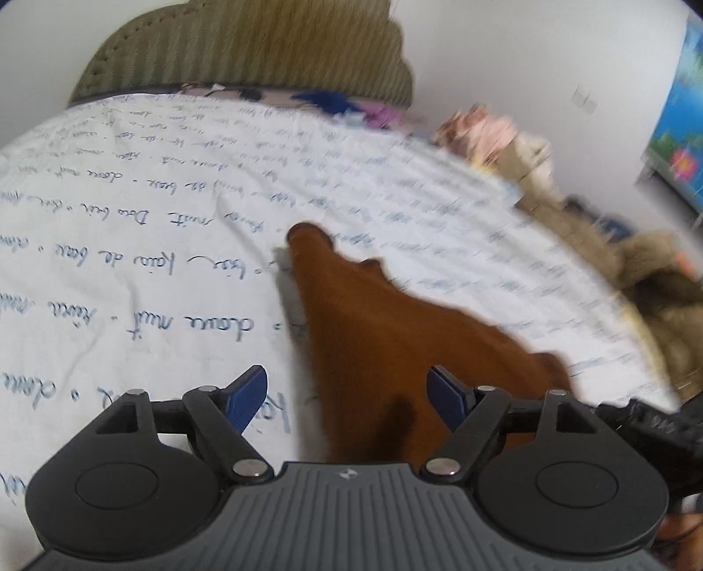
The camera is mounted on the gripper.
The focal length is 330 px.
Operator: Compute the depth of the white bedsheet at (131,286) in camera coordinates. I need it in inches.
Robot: Approximately 8.5 in.
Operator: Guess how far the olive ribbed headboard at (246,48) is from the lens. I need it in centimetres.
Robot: 101.7 cm.
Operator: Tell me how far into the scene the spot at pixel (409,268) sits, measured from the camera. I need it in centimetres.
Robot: About 36.4 cm from the camera.
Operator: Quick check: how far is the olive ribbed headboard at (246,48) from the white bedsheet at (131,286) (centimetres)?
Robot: About 129.7 cm.
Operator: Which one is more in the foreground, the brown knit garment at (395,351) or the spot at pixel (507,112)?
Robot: The brown knit garment at (395,351).
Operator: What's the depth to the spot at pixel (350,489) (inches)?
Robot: The camera is 2.1 in from the spot at pixel (350,489).
